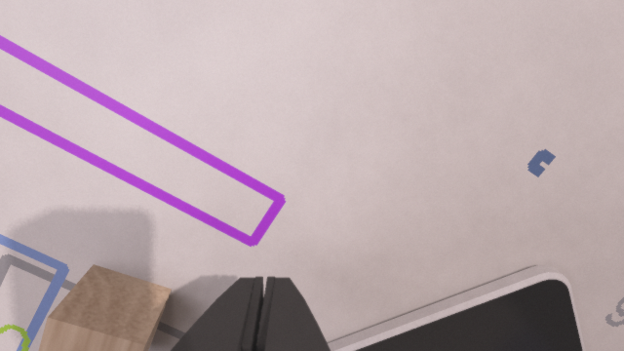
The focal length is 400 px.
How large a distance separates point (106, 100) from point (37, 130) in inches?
0.98

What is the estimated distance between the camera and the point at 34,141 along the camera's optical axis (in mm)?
129

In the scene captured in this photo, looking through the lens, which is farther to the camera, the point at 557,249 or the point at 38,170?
the point at 557,249

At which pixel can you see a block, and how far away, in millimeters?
[105, 314], 126 millimeters

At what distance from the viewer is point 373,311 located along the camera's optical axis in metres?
0.158

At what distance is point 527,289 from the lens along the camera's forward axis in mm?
148

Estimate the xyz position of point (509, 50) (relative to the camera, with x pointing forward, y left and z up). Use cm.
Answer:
(12.7, -6.3, 4.0)

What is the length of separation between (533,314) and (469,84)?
0.303 ft

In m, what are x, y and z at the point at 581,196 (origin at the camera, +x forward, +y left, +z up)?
(0.146, -0.099, -0.008)

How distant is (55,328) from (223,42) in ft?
0.327

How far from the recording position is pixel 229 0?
11.8 cm

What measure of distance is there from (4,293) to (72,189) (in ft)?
0.170

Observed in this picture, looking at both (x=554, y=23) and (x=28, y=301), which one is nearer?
(x=554, y=23)

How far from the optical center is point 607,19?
126 millimetres

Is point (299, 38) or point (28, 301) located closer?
point (299, 38)

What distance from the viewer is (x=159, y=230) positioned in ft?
0.464

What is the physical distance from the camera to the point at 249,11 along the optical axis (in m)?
0.120

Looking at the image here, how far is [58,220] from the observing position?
0.138 meters
